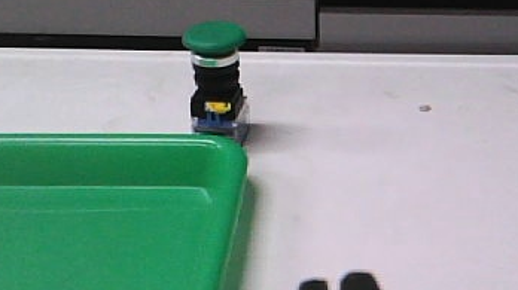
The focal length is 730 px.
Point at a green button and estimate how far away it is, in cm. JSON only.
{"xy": [212, 39], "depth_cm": 43.9}
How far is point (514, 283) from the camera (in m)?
0.37
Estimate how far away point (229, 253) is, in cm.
35.9
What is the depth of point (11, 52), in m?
0.60
